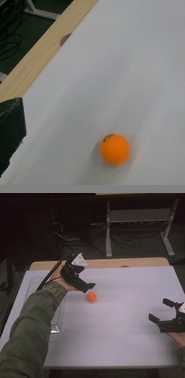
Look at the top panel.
**Teleop here, how wide is the ball at pixel (x=114, y=150) so I can set the jaws? Use a full sentence.**
The true width of the ball at pixel (x=114, y=150) is 3.9 cm.

